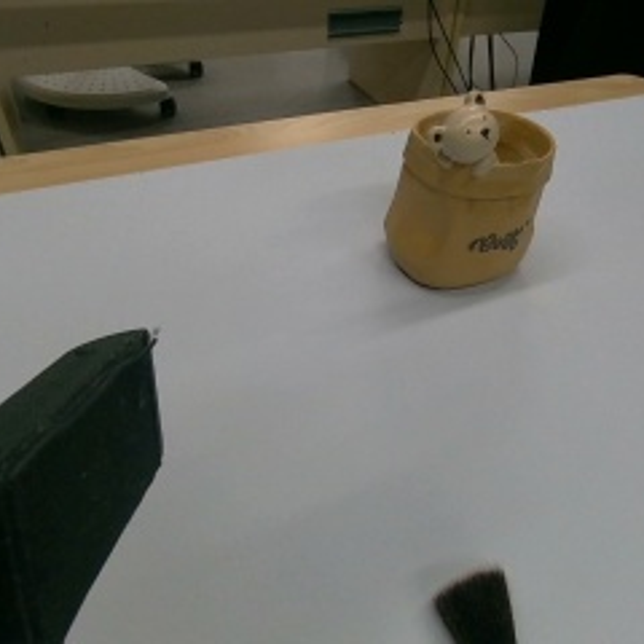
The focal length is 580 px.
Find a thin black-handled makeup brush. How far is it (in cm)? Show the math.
Position in the image: (473, 605)
Edges: (436, 606), (511, 606)
Size in the image = 511 - 436 = 75 px
Actual size: about 2.6 cm
Depth = focal length * actual size / size in the image = 580 * 2.6 / 75 = 20.1 cm
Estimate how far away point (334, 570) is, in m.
0.21
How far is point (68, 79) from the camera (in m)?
1.72
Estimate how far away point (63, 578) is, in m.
0.07
